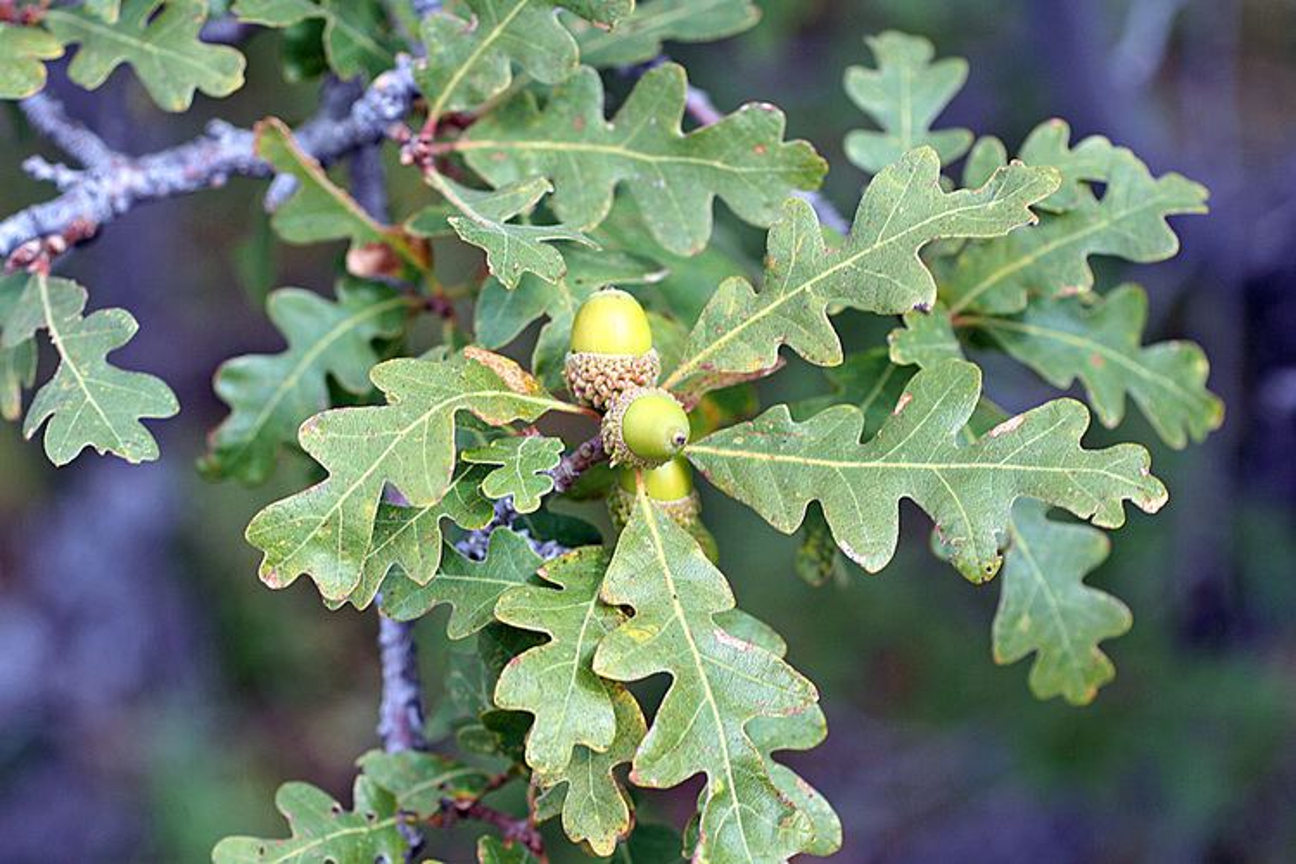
the point at (761, 180) camera depth (inches) ... 14
camera range gap the point at (370, 292) over the green oak leaf at pixel (925, 470) (inches) ... 3
3D distance between the small acorn at pixel (610, 349) and the point at (761, 180) (inches) ... 2
greater camera distance (the point at (541, 673), the point at (232, 451)) ... point at (232, 451)
camera-to-small acorn at pixel (610, 349) distance (inches) ... 13
camera-to-leaf midrib at pixel (811, 282) distance (inches) ... 13
